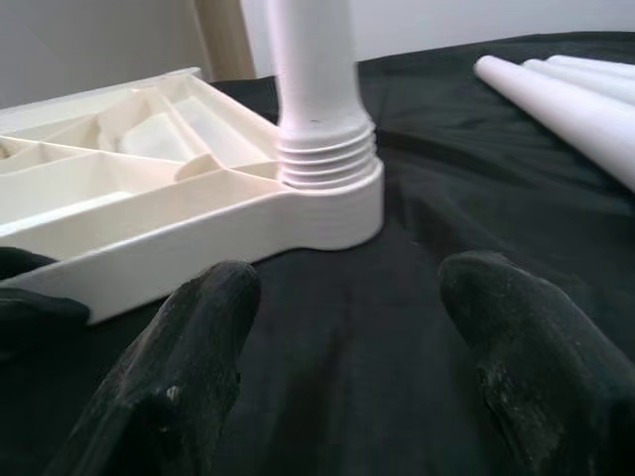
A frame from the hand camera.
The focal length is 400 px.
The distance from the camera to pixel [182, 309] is 72 mm.
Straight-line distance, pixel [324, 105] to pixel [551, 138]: 194 mm.
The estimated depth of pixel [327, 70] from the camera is 162 mm.
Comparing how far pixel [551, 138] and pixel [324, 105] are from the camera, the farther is pixel [551, 138].
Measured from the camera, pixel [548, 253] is 174 mm away.
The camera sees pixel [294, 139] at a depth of 176 mm.
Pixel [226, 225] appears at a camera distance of 175 mm.
